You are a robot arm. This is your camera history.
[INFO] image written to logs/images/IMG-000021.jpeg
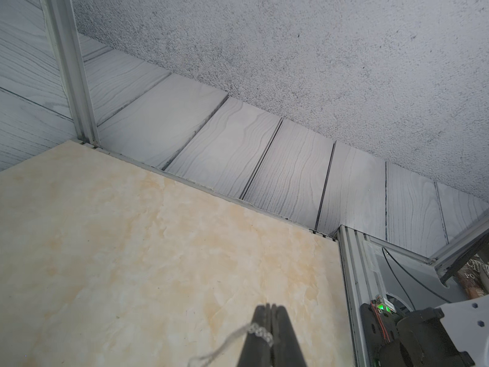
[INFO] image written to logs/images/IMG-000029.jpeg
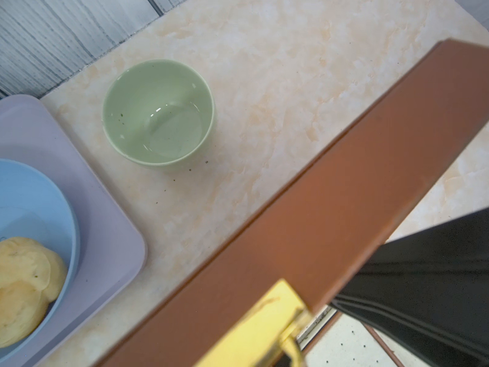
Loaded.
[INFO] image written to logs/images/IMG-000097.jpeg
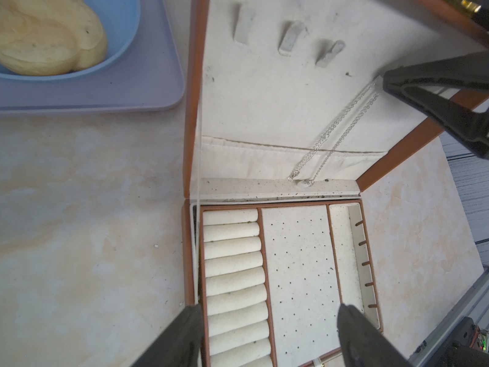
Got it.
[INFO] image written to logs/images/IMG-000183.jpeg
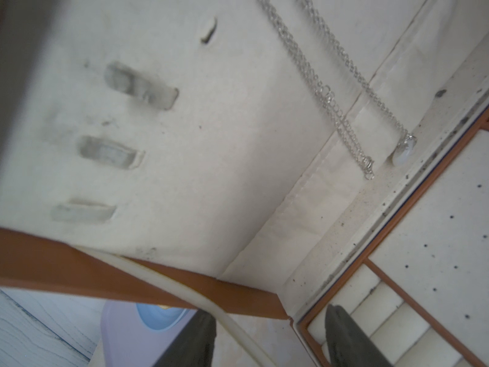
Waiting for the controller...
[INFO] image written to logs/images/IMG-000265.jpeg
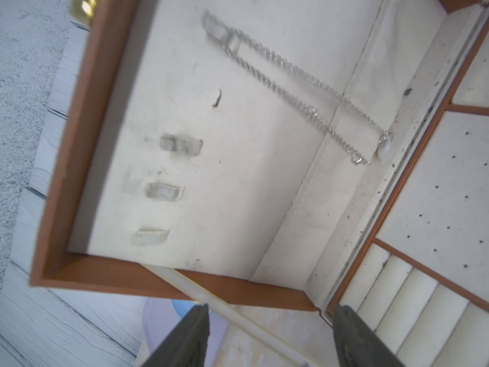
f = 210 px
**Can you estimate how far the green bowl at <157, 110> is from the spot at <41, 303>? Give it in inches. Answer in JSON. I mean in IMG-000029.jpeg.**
{"estimate_in": 8.3}

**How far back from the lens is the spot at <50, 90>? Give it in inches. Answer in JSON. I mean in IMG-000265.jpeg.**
{"estimate_in": 13.4}

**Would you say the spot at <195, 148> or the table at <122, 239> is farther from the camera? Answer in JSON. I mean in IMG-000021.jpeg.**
{"estimate": "spot at <195, 148>"}

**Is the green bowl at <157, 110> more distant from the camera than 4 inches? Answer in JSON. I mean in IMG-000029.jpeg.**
{"estimate": true}

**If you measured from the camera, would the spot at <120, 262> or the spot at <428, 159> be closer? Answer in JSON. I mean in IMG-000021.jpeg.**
{"estimate": "spot at <120, 262>"}

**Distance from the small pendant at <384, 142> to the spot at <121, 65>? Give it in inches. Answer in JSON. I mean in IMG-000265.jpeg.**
{"estimate_in": 6.2}

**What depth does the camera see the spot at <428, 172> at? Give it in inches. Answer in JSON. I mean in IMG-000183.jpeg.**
{"estimate_in": 4.0}

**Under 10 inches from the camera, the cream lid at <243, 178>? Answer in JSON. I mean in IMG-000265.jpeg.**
{"estimate": true}

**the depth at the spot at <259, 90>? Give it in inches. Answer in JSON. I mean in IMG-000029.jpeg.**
{"estimate_in": 11.6}

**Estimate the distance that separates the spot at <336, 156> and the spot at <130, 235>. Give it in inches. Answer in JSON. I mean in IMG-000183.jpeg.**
{"estimate_in": 4.1}

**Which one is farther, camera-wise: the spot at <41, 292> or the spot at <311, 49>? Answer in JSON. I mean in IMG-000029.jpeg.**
{"estimate": "spot at <311, 49>"}

